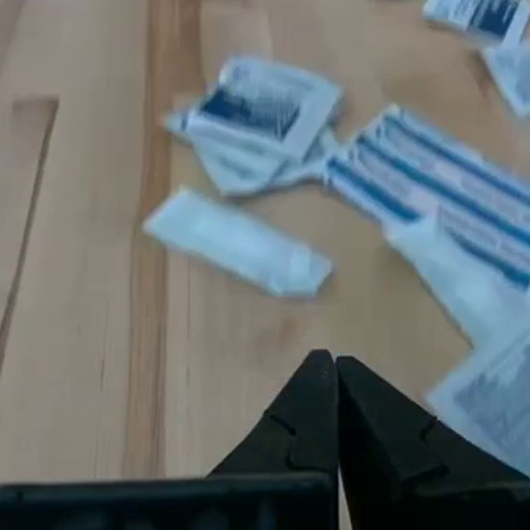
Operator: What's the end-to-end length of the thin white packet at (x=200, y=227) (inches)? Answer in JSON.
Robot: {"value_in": 2.4}
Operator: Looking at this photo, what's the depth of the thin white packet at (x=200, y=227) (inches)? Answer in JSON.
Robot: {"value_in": 6.5}
